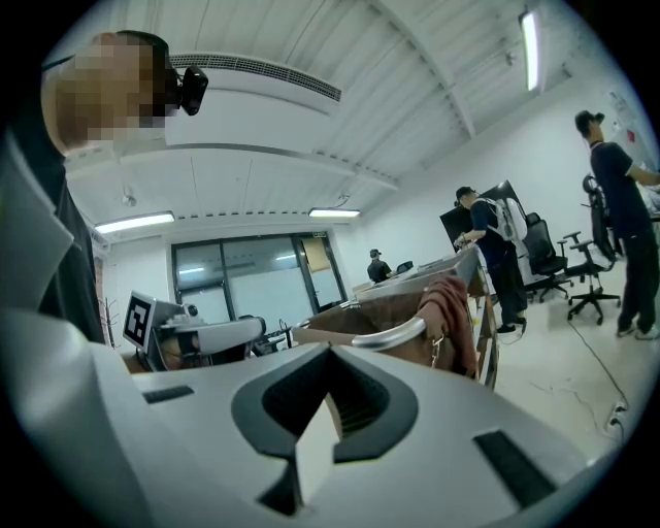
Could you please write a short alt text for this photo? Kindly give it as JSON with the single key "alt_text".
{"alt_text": "Fisheye view from a gripper in a bright white room, with several people in dark clothes and caps, office chairs and a brown bag or bin with a reddish-brown cloth over its edge."}
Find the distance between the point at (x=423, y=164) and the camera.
2.65 metres
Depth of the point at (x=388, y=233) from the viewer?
3.50 metres
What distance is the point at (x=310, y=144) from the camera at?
1.45 metres
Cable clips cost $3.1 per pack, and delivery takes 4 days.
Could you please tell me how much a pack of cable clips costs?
A pack of cable clips costs $3.1.
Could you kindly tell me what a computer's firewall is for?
Blocking unwanted network traffic
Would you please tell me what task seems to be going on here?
Possibly handling cloth items with grippers
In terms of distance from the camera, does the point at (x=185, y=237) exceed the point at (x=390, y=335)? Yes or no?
yes
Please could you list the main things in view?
People, office chairs, reddish-brown cloth, black-and-white marker, ceiling lights, glass panels, cables
